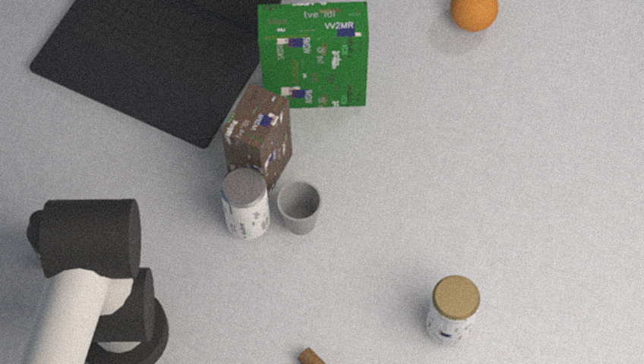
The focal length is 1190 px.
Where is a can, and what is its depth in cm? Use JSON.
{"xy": [245, 202], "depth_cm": 168.8}
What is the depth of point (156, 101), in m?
1.888
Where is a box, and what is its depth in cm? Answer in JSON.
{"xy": [315, 52], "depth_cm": 174.4}
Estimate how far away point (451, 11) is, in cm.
192.1
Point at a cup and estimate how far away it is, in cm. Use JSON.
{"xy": [299, 206], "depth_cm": 180.8}
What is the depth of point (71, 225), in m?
1.459
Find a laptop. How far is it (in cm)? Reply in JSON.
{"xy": [157, 59], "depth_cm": 192.1}
